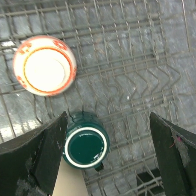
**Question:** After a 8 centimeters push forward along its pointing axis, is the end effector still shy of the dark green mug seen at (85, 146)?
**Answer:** No.

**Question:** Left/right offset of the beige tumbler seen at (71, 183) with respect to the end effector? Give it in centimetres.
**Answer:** Left by 6.1 centimeters.

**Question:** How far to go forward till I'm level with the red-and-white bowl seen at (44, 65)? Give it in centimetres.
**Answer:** 12.6 centimeters.

